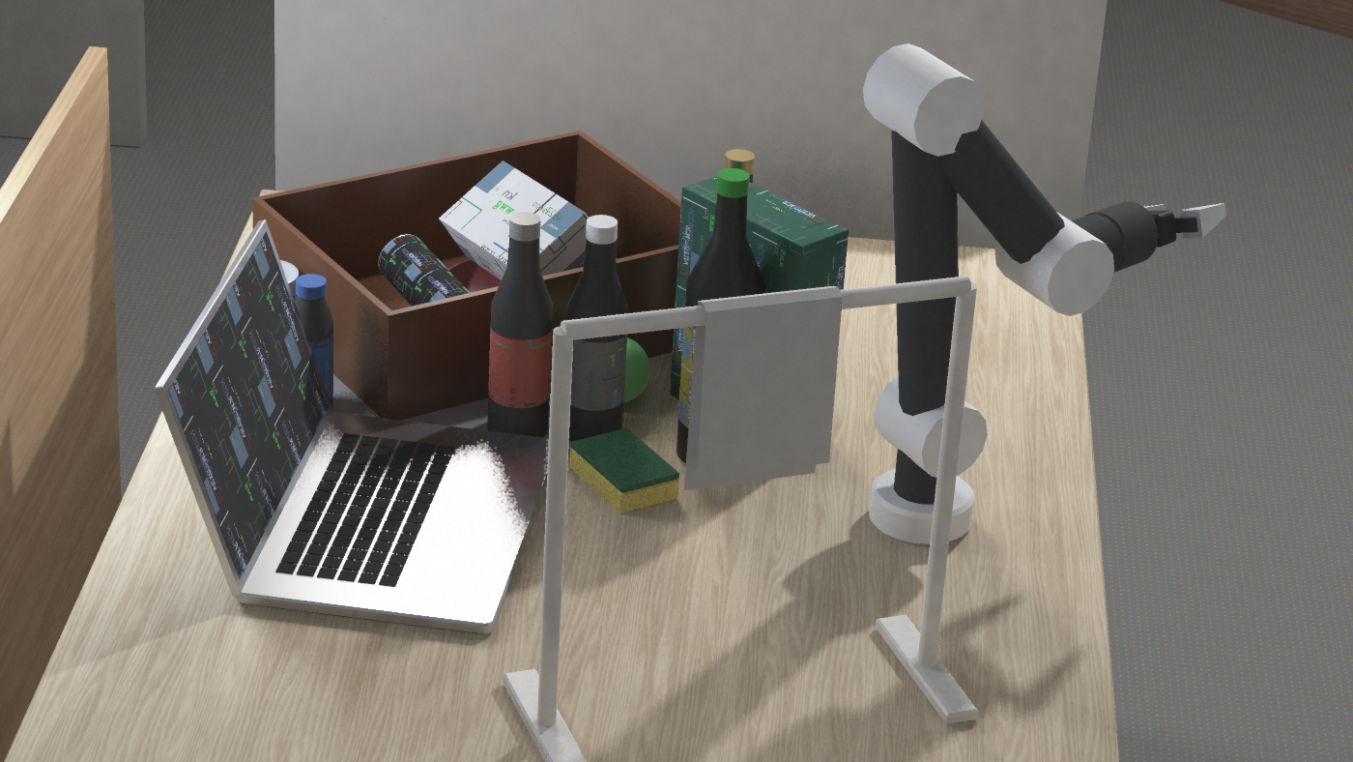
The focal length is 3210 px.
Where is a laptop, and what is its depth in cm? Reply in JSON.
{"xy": [337, 476], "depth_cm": 306.4}
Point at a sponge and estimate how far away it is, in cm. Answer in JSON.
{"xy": [624, 470], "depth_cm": 307.3}
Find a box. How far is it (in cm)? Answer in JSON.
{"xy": [490, 222], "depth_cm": 333.6}
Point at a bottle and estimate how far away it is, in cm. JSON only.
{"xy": [602, 353], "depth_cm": 312.4}
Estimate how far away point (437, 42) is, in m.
3.704
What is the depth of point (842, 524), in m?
3.064
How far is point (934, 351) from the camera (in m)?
2.953
